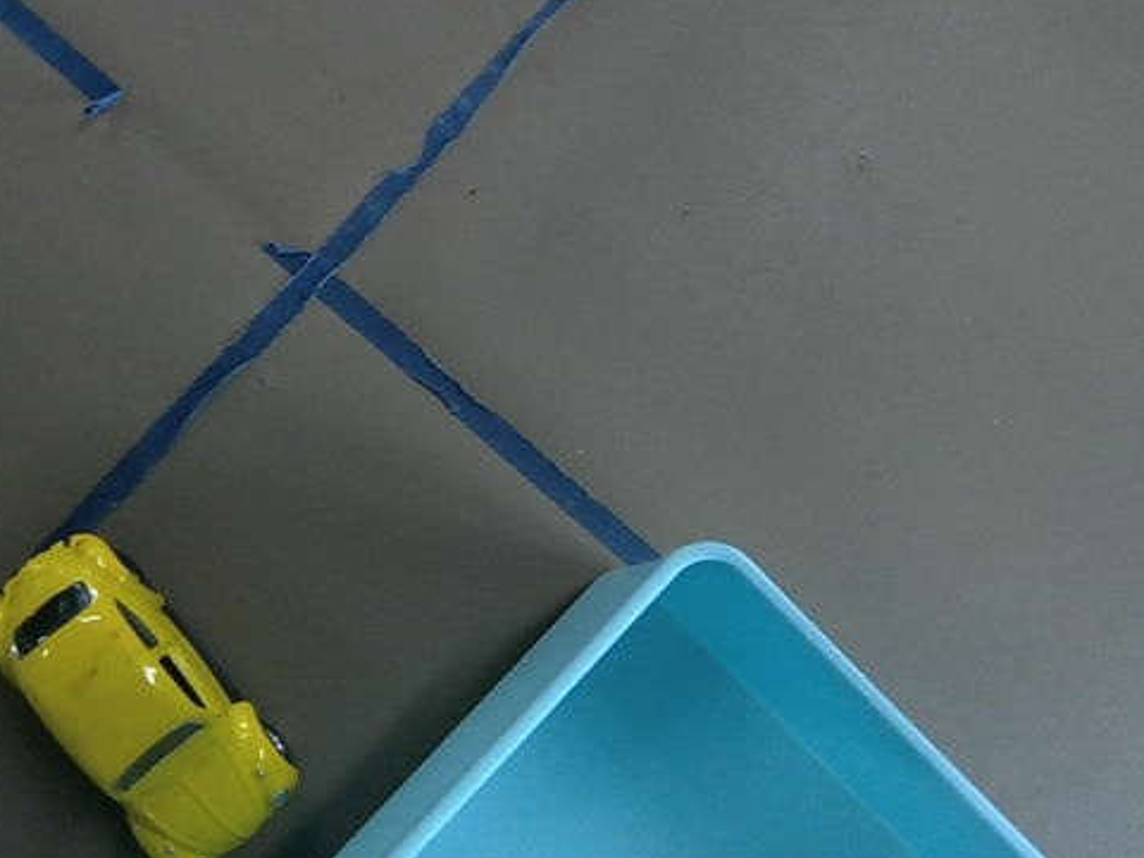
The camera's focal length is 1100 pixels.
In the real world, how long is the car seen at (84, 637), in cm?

around 10.5 cm

